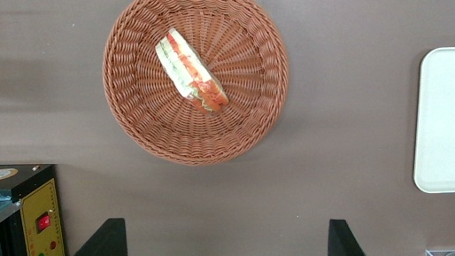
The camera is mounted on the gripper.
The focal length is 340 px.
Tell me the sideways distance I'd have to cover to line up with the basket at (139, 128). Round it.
18 cm to the left
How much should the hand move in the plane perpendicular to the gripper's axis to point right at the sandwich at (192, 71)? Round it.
7 cm to the left and 6 cm up
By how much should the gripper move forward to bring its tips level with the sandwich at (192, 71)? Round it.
approx. 33 cm
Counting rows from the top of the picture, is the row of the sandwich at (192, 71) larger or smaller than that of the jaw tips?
smaller
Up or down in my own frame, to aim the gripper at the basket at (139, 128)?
down
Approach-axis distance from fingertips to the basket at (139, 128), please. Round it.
approx. 41 cm
